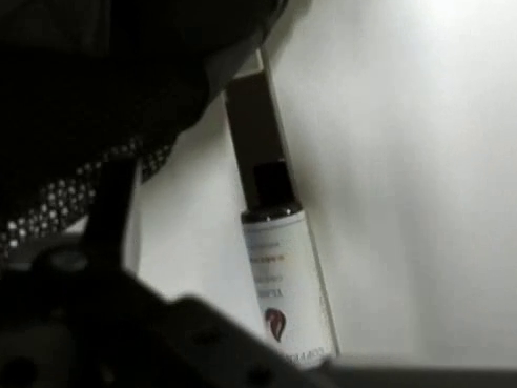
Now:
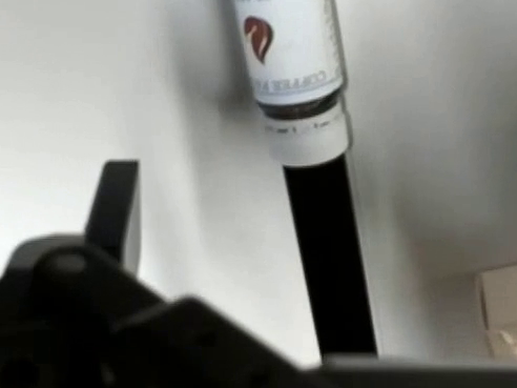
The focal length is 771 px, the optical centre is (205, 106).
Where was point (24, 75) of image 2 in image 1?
hidden
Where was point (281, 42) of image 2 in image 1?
[291, 326]
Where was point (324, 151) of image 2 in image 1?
out of view
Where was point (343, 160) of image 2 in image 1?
out of view
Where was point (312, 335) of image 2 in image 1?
out of view
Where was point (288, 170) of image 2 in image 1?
out of view
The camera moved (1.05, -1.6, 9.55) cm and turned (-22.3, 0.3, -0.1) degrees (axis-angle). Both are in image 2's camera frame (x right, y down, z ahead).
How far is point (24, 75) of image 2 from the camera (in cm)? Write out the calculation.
Same point in image 1: hidden, so can't triangulate
Depth ≈ 23.3 cm
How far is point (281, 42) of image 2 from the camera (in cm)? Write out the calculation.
Same point in image 1: (291, 326)
Lens distortion: small
With the camera's turn undone = (291, 326) rotated by (22.3, -0.3, 0.1) degrees = (284, 20)
Parallax in y = 20 - 42 = -22 px
Pixels from centre = 20 - 106 = -86 px
Depth = (focal length · move down - pixels from centre · move ahead) / parallax = (771 · (-1.6) - (-86) · 9.55) / (-22) = (-1233.6 - (-821.3)) / (-22) = -412.3 / (-22) = 18.7 cm
